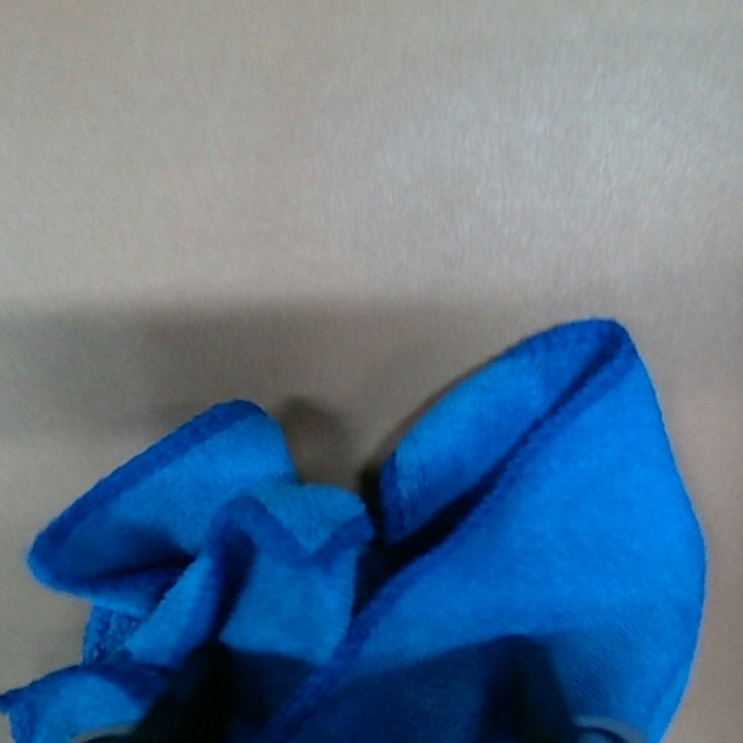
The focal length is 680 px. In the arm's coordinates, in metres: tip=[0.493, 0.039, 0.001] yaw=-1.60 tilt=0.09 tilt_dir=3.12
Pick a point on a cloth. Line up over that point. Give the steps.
Cloth: at (426, 527)
Where the gripper would land: (367, 673)
Offset right in the picture ≈ 0.014 m
Offset up in the picture ≈ 0.040 m
Picture right, in the arm's axes = (cos(yaw), sin(yaw)) = (cos(-1.60), sin(-1.60)) = (-0.029, -1.000)
Picture up, in the arm's axes = (-sin(yaw), cos(yaw)) = (1.000, -0.029)
Move = offset right * picture right + offset up * picture up = 0.014 * (-0.029, -1.000) + 0.040 * (1.000, -0.029) = (0.040, -0.015) m
Target = tip + move = (0.493, 0.039) + (0.040, -0.015) = (0.533, 0.024) m
Distance to move = sqrt(0.040^2 + (-0.015)^2) = 0.043 m
Lined up to begin with (within 0.02 m)? 0.043 >= 0.02, so no
